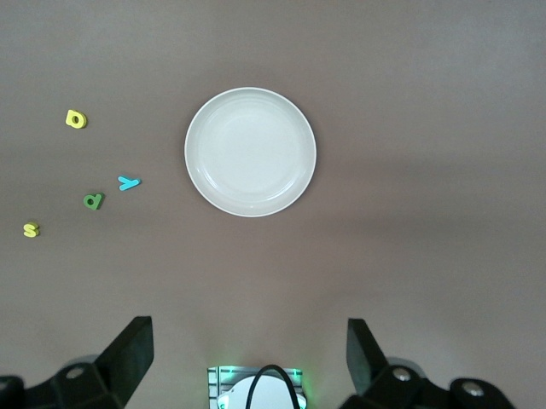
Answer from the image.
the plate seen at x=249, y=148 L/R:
Left.
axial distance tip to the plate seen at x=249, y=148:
365 mm.
